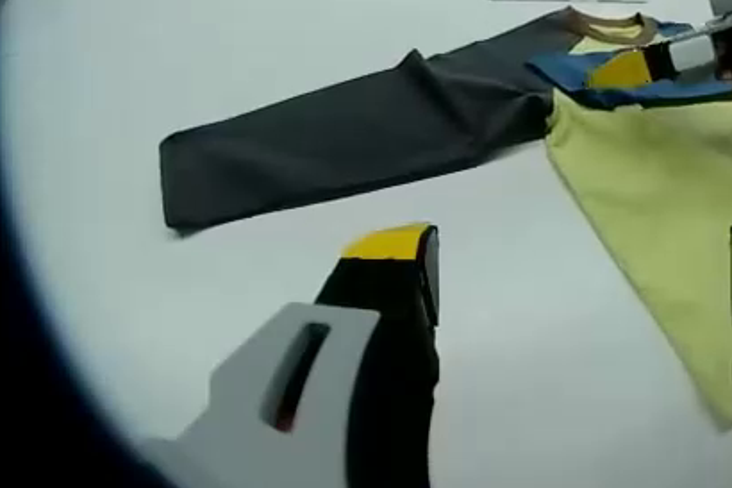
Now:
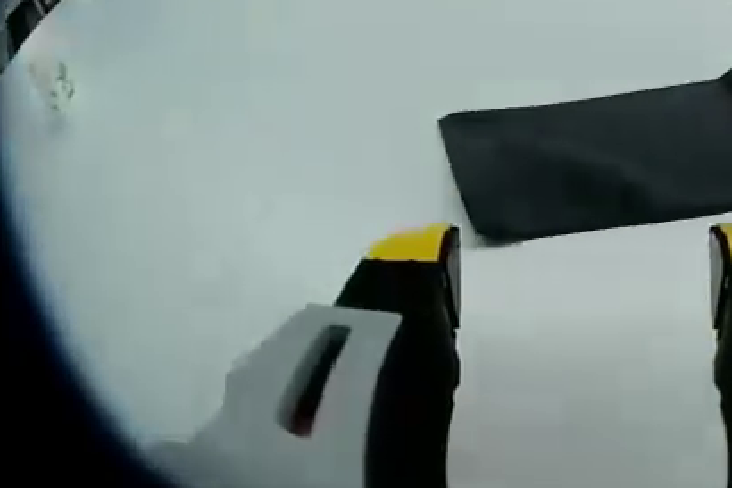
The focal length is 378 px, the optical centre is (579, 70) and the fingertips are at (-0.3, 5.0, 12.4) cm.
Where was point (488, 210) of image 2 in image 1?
[180, 208]
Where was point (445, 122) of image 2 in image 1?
[165, 142]
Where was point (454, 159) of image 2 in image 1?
[164, 172]
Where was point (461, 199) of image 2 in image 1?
[163, 203]
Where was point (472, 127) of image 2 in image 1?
[181, 144]
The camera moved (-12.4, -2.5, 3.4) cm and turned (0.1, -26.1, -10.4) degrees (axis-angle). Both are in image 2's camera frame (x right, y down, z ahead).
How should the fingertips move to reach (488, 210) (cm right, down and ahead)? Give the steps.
Match in image 1: (180, 208)
Lens distortion: too large to triangulate
Depth by eye: about 17.1 cm
Right of the camera: about -4.5 cm
Down from the camera: about 6.8 cm
From the fingertips = (right, down, depth) - fingertips = (-4.5, 6.8, 17.1) - (-0.3, 5.0, 12.4) = (-4.2, 1.8, 4.7) cm
Would closing now pinch that exact spot? no
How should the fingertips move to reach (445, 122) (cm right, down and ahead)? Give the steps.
Match in image 1: (165, 142)
Lens distortion: too large to triangulate
Depth by eye: about 21.4 cm
Right of the camera: about -8.0 cm
Down from the camera: about 3.1 cm
From the fingertips = (right, down, depth) - fingertips = (-8.0, 3.1, 21.4) - (-0.3, 5.0, 12.4) = (-7.7, -1.9, 9.0) cm
Would closing now pinch that exact spot? no
